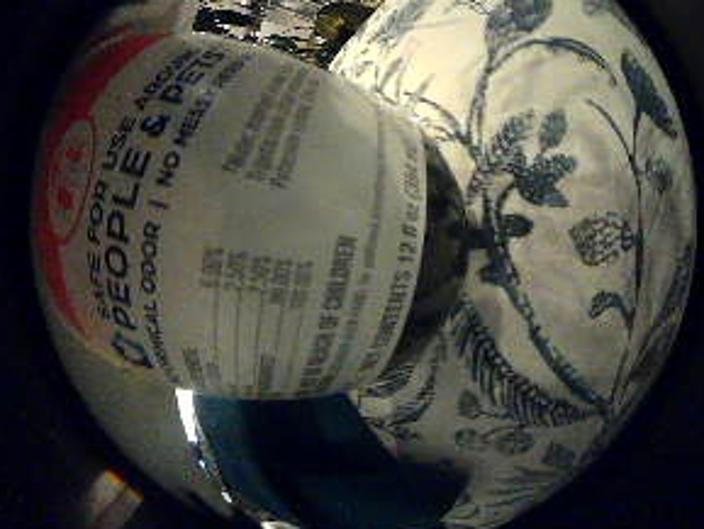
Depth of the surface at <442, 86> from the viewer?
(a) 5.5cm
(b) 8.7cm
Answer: (a) 5.5cm
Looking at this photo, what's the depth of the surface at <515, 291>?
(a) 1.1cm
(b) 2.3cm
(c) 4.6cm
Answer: (c) 4.6cm
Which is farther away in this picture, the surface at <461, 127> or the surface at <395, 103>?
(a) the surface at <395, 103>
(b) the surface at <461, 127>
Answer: (a) the surface at <395, 103>
